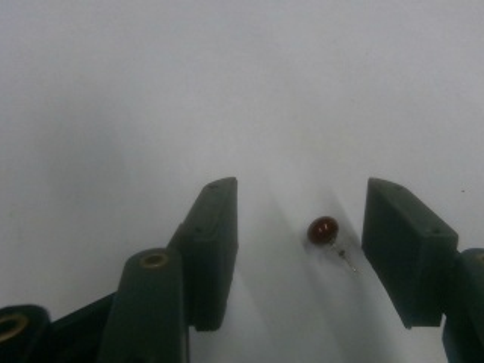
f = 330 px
(1) The small dark red bead width?
Solution: about 11 millimetres
(2) Depth estimate for the small dark red bead, please.
Solution: about 114 millimetres
